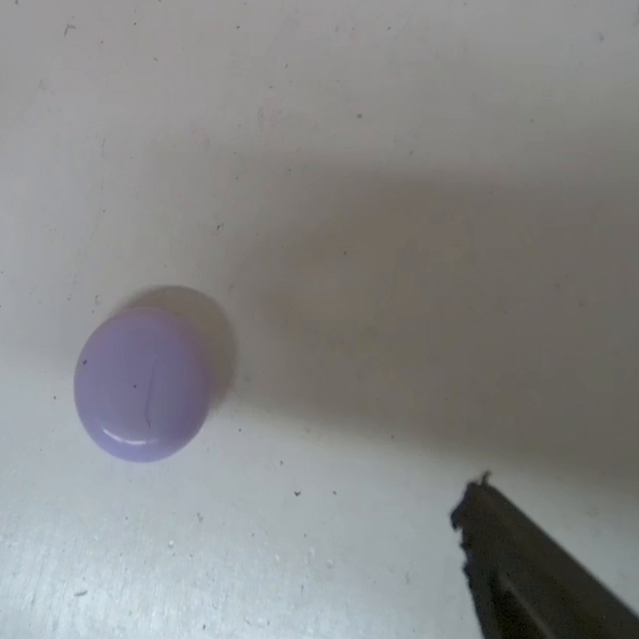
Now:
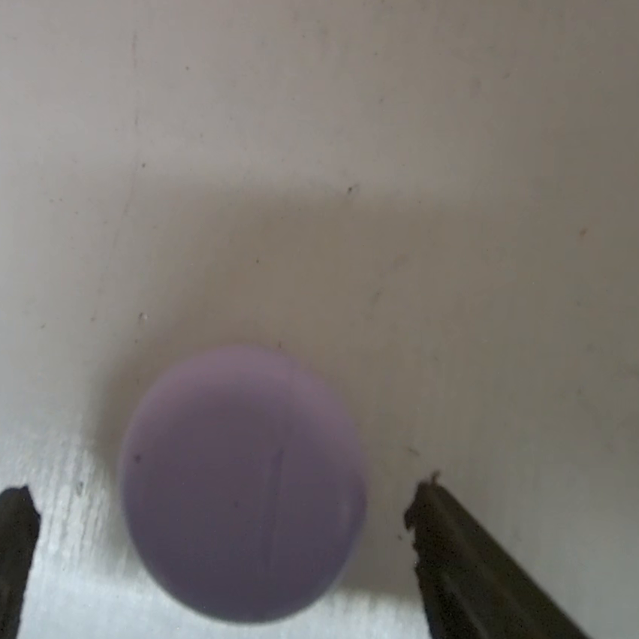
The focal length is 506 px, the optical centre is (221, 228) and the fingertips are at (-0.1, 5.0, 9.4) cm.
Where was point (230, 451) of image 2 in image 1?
[132, 355]
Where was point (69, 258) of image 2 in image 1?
[57, 263]
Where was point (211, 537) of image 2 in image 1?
[119, 400]
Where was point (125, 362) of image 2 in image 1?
[85, 323]
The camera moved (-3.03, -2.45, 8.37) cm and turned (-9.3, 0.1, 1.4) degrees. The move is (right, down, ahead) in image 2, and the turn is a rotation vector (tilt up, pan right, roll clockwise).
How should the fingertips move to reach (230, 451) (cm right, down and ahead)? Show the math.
Match in image 1: (132, 355)
Lens distortion: small
With the camera's turn undone = (132, 355) rotated by (9.3, -0.1, -1.4) degrees = (136, 272)
Disparity in y = 272 - 451 = -179 px
Pixels from centre = 272 - 228 = 44 px
Depth = (focal length * move down - pixels from centre * move ahead) / disparity = (506 * (-2.45) - 44 * 8.37) / (-179) = (-1239.7 - 368.28) / (-179) = -1607.98 / (-179) = 9.0 cm
Right of the camera ~ 0.2 cm
Down from the camera ~ 3.7 cm
Offset = (right, down, depth) - fingertips = (0.2, 3.7, 9.0) - (-0.1, 5.0, 9.4) = (0.3, -1.3, -0.4) cm
If I closed now, would that point be between the fingertips? maybe
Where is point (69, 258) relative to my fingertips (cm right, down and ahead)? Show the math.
Match in image 1: (57, 263)
Lens distortion: small
With the camera's turn undone = (57, 263) rotated by (9.3, -0.1, -1.4) degrees = (56, 185)
Disparity in y = 185 - 258 = -73 px
Pixels from centre = 185 - 228 = -43 px
Depth = (focal length * move down - pixels from centre * move ahead) / disparity = (506 * (-2.45) - (-43) * 8.37) / (-73) = (-1239.7 - (-359.91)) / (-73) = -879.79 / (-73) = 12.1 cm
Right of the camera = (x - centre x) * depth / focal length = (69 - 221) * 12.1 / 506 = -3.6 cm
Down from the camera = (y - centre y) * depth / focal length = (258 - 228) * 12.1 / 506 = 0.7 cm
Offset = (right, down, depth) - fingertips = (-3.6, 0.7, 12.1) - (-0.1, 5.0, 9.4) = (-3.5, -4.3, 2.7) cm
If I closed now, would that point be between the fingertips? no
